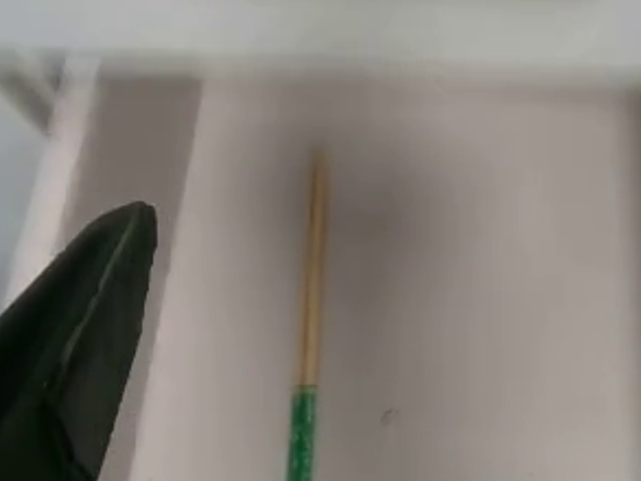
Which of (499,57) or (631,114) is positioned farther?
(631,114)

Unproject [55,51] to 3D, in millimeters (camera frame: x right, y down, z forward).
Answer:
(-119, -86, 334)

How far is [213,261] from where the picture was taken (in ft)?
1.57

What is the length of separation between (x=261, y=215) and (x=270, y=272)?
4.2 centimetres

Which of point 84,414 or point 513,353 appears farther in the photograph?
point 513,353

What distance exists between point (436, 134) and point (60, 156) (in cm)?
25.7

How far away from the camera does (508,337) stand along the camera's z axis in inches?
17.37

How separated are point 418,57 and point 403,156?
187 millimetres

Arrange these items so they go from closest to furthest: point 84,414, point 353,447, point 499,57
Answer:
point 84,414, point 499,57, point 353,447

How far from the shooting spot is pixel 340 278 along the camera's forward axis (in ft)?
1.54

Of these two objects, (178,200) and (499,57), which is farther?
(178,200)

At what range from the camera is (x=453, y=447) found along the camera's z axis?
41.7 cm

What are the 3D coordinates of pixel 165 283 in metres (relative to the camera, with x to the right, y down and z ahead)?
(-0.099, 0.028, 0.471)

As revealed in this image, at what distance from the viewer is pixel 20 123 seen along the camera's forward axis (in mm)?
400

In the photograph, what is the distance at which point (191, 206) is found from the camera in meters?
0.49

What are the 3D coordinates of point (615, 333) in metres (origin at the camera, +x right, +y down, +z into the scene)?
(0.185, 0.058, 0.434)

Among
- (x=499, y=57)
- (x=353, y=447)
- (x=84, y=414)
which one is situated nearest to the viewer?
(x=84, y=414)

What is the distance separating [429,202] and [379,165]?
0.149ft

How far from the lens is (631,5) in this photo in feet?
0.91

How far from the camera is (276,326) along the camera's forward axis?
46.0 cm

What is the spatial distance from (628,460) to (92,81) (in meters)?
0.36

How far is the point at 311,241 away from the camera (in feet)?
1.58

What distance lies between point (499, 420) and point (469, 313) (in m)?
0.07
